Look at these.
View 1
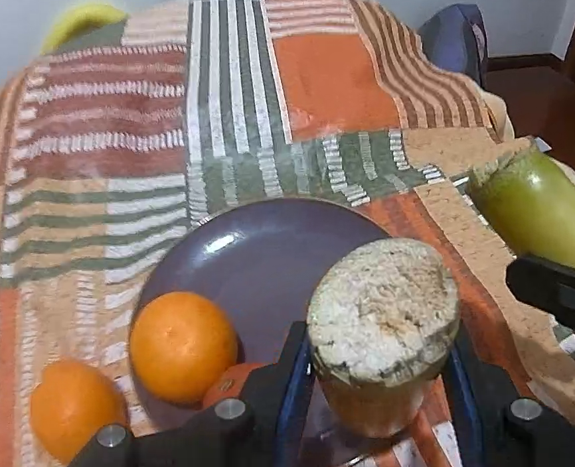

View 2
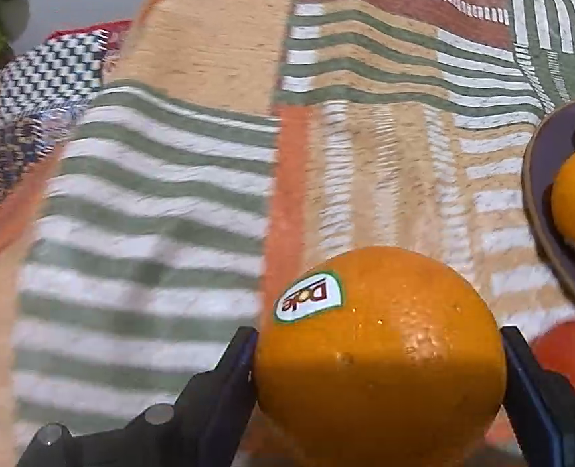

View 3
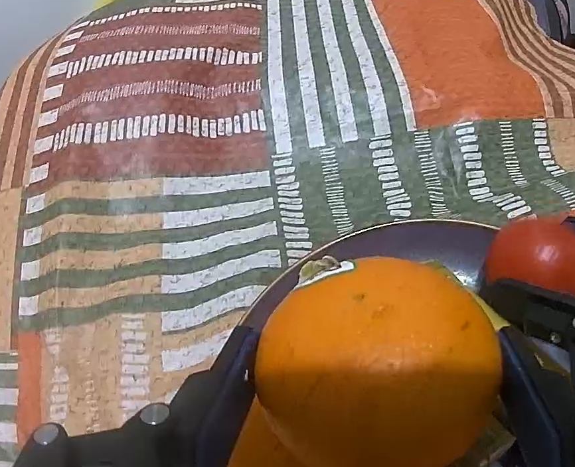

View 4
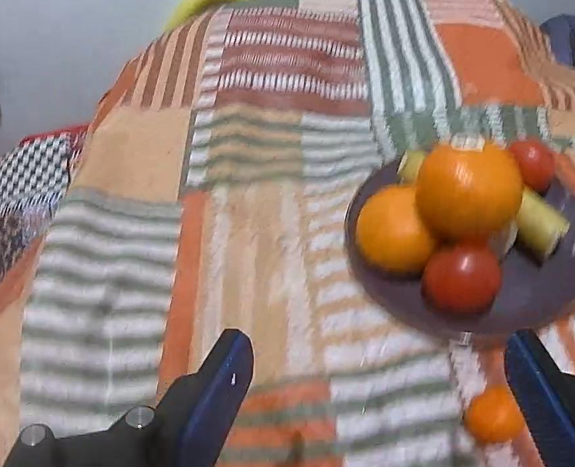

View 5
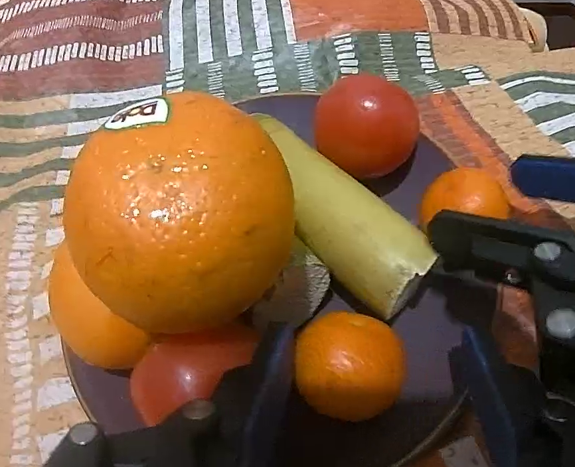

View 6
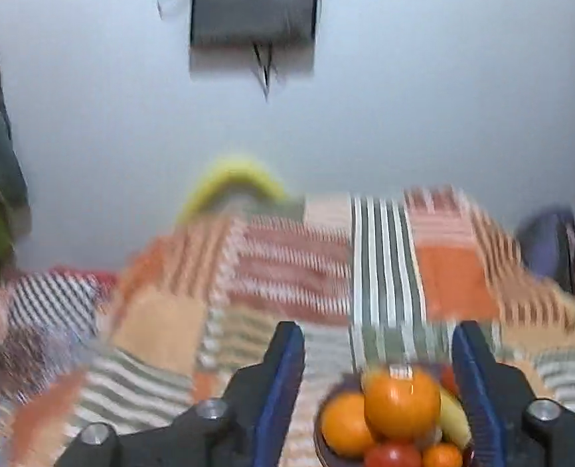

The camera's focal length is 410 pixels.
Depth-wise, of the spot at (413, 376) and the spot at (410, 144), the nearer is the spot at (413, 376).
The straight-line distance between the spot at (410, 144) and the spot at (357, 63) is 34.6 centimetres.
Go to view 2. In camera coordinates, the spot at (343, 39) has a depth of 26.2 centimetres.
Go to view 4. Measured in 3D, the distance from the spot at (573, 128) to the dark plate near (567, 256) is 26.1 centimetres.
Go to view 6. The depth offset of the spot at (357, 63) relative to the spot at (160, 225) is -20.7 centimetres.
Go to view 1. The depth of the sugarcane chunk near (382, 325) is 8.1 centimetres.
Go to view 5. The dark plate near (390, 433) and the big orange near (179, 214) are 9.6 centimetres apart.
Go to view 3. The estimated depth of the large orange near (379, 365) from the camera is 8.3 centimetres.
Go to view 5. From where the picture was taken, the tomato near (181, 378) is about 11.0 centimetres away.
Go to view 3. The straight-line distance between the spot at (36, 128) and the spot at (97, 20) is 12.9 centimetres.
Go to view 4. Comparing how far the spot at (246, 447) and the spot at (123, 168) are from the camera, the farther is the spot at (123, 168).
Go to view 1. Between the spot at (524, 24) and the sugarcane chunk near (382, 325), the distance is 203.5 centimetres.
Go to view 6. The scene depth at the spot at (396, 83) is 128.8 centimetres.
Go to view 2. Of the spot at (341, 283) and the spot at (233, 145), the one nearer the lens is the spot at (341, 283).
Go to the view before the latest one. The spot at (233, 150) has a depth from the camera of 9.8 centimetres.
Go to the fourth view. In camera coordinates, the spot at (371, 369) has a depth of 23.7 centimetres.
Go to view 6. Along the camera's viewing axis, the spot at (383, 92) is 130.1 centimetres out.
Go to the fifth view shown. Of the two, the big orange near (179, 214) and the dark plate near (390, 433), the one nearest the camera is the big orange.
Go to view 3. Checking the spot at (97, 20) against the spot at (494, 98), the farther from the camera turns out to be the spot at (97, 20).
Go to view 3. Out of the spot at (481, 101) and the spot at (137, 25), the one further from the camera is the spot at (137, 25).
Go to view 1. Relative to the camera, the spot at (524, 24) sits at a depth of 149.7 centimetres.
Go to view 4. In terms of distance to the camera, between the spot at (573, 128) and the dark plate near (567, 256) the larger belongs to the spot at (573, 128).
